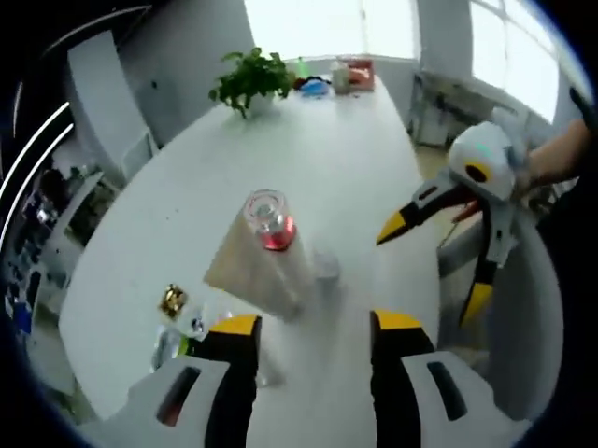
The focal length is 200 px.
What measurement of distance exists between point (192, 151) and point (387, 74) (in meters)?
2.006

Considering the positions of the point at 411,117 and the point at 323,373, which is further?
the point at 411,117

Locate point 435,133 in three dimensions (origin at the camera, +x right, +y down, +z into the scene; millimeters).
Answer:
(1428, -974, 1635)

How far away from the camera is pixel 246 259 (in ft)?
0.486

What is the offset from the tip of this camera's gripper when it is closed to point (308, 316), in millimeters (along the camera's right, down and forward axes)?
(10, 84, 138)

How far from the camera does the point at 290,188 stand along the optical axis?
440mm

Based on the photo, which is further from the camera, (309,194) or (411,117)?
(411,117)

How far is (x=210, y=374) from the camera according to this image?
4.6 centimetres

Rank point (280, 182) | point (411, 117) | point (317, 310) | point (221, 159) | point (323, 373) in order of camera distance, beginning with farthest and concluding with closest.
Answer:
point (411, 117)
point (221, 159)
point (280, 182)
point (317, 310)
point (323, 373)

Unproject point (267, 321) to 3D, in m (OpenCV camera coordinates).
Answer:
(-0.053, 0.145, 0.264)

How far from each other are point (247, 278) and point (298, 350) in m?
0.159

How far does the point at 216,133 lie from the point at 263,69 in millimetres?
357

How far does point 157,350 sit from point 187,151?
0.767 meters

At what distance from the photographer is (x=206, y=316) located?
27.5 centimetres

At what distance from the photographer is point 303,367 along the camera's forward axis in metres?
0.216

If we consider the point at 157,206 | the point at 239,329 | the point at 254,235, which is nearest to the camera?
the point at 239,329

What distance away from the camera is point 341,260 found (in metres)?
0.311

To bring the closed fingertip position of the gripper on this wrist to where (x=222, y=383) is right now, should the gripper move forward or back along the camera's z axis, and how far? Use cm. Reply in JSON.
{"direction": "back", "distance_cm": 8.0}

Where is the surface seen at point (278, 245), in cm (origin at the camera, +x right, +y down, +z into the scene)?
(-2.4, 2.2, 19.3)

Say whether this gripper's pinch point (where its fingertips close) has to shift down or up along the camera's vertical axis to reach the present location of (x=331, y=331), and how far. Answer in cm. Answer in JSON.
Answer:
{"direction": "down", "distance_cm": 10.0}

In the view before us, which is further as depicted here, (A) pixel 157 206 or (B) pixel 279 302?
(A) pixel 157 206

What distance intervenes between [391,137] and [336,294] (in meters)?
0.499

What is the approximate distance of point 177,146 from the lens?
2.644 ft

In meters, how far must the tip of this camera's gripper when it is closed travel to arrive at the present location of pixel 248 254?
0.055

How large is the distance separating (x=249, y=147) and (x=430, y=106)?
75.50 inches

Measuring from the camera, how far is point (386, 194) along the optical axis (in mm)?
387

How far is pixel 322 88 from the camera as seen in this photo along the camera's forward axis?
2.964 ft
